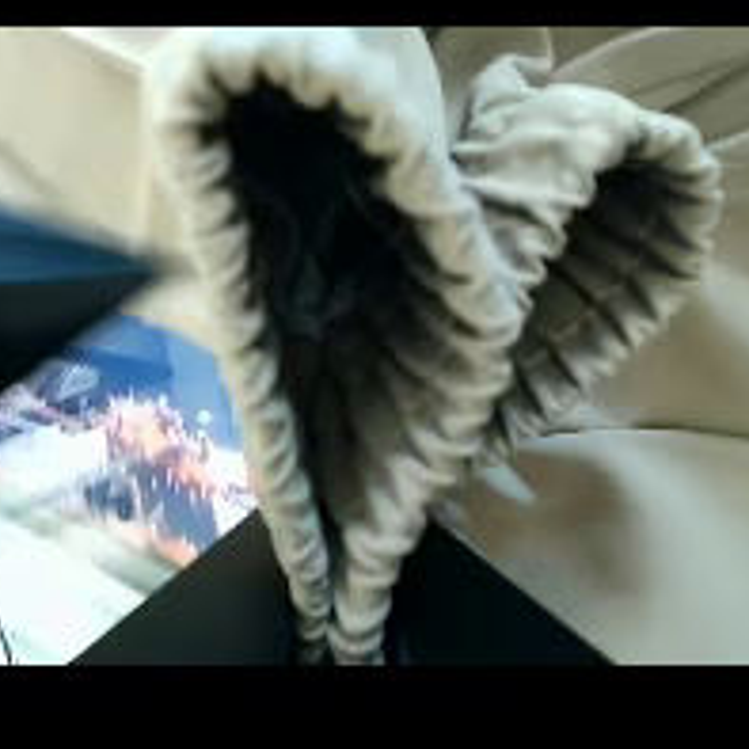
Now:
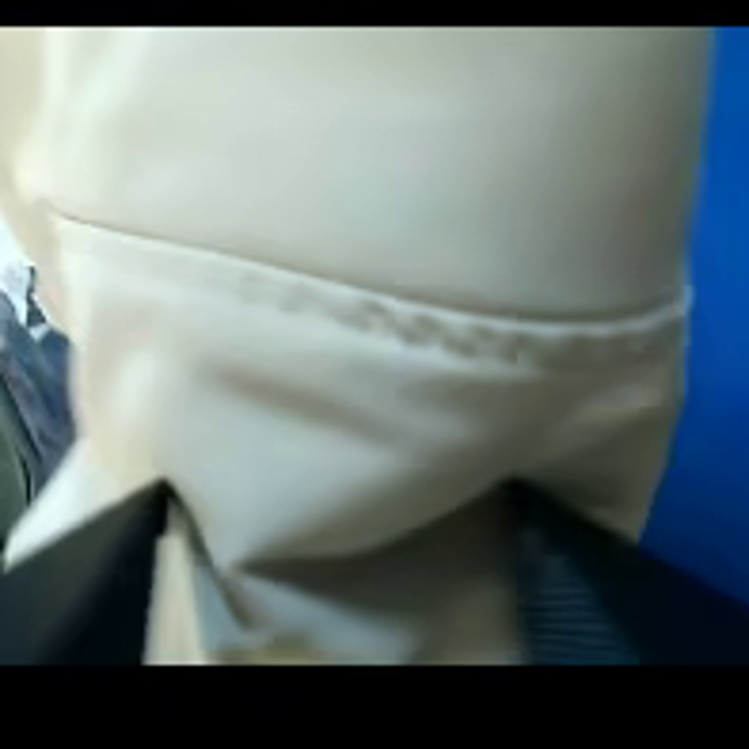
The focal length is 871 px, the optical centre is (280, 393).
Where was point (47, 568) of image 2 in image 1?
on the gripper
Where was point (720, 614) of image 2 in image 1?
on the gripper
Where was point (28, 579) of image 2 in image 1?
on the gripper
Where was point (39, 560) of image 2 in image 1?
on the gripper
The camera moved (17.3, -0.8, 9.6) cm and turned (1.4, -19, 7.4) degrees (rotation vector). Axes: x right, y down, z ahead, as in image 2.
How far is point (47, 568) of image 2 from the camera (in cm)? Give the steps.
Same point in image 1: it moves with the camera, so can't triangulate
Depth ~ 13.1 cm
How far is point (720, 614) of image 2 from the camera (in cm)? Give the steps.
Same point in image 1: it moves with the camera, so can't triangulate
Depth ~ 11.7 cm
